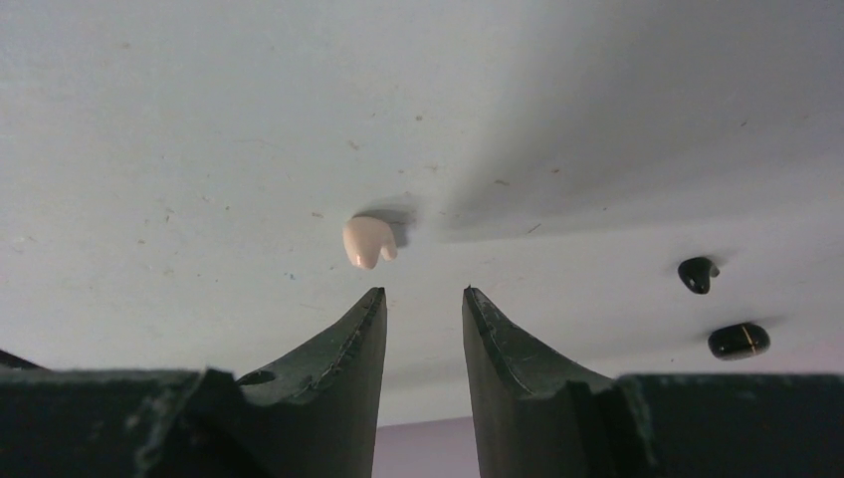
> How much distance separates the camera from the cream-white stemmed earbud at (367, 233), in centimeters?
14.7 centimeters.
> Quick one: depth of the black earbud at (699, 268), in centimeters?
Roughly 21.8 centimeters from the viewpoint.
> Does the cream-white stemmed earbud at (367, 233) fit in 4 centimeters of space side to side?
yes
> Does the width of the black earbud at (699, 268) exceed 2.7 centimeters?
no
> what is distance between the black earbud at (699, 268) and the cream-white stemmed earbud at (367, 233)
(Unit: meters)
Around 0.175 meters.
